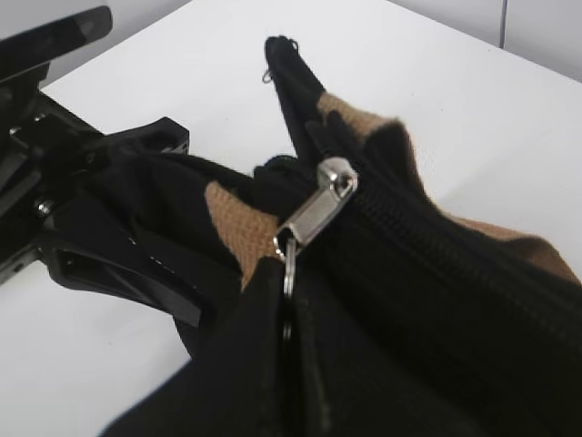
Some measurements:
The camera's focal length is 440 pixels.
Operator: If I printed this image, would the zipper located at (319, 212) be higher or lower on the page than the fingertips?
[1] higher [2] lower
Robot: 1
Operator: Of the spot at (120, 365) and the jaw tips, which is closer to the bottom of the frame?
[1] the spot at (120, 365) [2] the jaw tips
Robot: 1
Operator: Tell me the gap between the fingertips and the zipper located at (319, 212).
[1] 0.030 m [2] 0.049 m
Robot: 1
